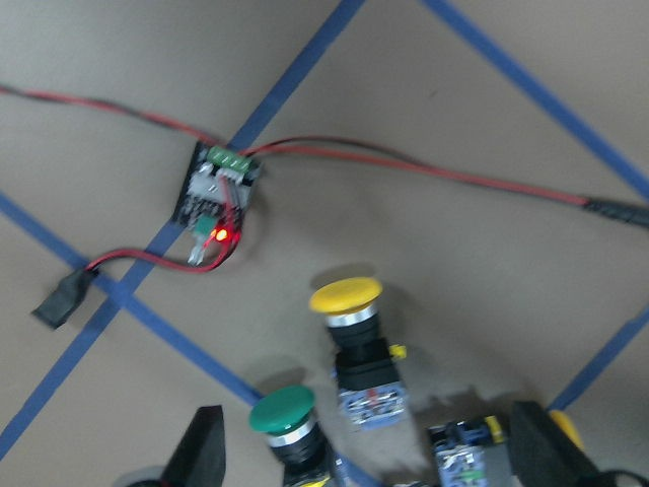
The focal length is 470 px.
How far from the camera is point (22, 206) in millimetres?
261

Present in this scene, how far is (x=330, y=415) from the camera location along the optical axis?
0.920ft

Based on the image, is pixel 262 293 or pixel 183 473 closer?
pixel 183 473

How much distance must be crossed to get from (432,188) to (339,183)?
52 mm

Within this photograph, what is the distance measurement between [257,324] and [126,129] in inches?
5.11

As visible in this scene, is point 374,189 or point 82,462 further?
point 82,462

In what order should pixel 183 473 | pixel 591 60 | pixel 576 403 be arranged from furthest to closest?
pixel 576 403 > pixel 591 60 > pixel 183 473

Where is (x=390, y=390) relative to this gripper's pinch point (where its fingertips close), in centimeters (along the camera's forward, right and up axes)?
(8.5, 2.1, -1.8)

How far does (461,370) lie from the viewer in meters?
0.276

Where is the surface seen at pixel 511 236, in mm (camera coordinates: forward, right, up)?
(265, 104, 5)

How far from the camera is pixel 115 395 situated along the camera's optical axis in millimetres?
276

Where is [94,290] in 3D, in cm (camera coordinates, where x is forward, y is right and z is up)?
(26.8, -13.2, -2.6)

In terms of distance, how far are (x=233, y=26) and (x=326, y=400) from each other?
0.708 ft

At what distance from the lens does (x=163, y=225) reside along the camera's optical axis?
0.864 ft

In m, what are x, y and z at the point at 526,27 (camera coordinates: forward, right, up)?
(0.251, 0.107, 0.117)

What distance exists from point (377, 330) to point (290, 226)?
2.93 inches

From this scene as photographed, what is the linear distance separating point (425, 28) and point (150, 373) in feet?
0.811

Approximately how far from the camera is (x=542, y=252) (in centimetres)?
26.7

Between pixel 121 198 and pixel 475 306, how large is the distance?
20.9 cm

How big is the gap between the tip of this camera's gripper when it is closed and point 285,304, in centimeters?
11.8

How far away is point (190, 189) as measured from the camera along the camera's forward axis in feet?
0.825

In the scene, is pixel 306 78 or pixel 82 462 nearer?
pixel 306 78

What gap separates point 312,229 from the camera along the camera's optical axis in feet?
0.868

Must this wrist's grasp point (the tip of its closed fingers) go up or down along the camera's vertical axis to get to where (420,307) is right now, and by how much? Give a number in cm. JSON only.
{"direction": "up", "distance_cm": 2.1}

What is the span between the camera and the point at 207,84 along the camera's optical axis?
0.254m

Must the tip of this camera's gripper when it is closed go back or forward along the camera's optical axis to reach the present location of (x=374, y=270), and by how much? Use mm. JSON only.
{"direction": "forward", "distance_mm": 108}

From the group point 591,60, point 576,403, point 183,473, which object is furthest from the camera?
point 576,403
